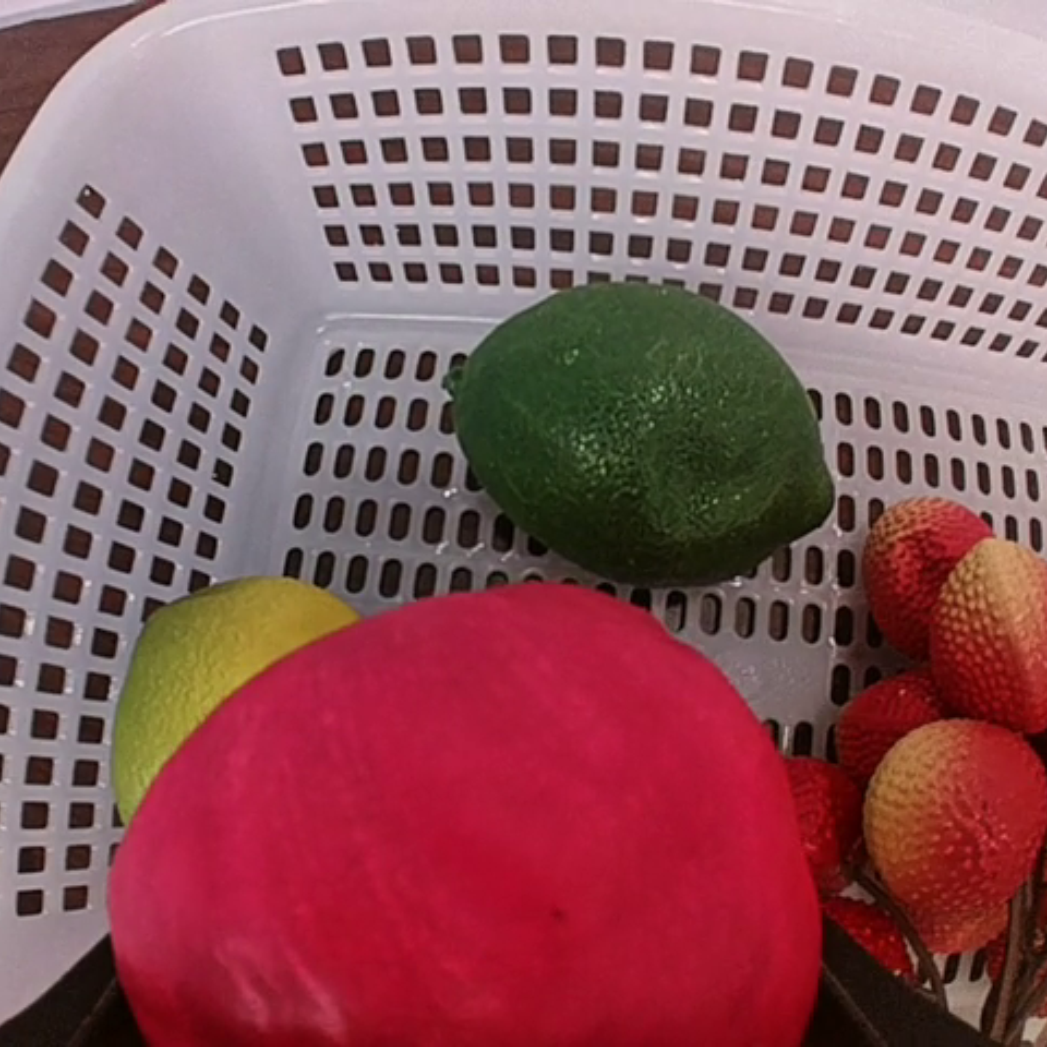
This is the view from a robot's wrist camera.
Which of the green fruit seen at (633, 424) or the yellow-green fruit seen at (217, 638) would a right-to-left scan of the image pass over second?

the yellow-green fruit

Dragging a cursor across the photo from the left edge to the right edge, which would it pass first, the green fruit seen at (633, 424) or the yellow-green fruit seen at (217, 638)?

the yellow-green fruit

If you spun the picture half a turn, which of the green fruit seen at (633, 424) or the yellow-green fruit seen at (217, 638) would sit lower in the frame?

the green fruit

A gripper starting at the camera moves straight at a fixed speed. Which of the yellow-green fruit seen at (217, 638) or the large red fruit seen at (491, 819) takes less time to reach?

the large red fruit

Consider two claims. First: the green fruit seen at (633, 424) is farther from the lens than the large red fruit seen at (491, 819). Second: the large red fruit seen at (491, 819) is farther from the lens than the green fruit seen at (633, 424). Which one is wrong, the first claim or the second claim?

the second claim

